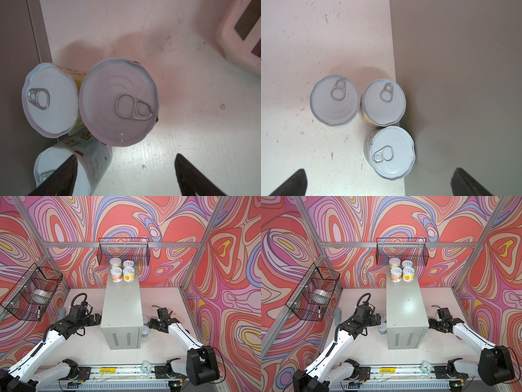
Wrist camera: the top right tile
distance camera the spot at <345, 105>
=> The depth is 0.221 m.
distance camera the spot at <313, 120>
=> The depth is 0.255 m.
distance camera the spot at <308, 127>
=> The depth is 0.251 m.
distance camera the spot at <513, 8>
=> The depth is 0.116 m.
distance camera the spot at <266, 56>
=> The depth is 0.250 m.
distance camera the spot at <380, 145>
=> The depth is 0.226 m.
